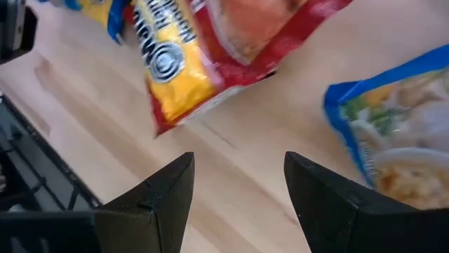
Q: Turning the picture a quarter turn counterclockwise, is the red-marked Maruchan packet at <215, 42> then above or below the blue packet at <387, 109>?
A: below
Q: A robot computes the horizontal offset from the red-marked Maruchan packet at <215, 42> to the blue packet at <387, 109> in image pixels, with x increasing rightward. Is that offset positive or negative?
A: positive
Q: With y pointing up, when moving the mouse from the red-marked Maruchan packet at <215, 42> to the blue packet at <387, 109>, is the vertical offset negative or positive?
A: negative
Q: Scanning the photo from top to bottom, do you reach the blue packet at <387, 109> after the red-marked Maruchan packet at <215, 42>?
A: yes
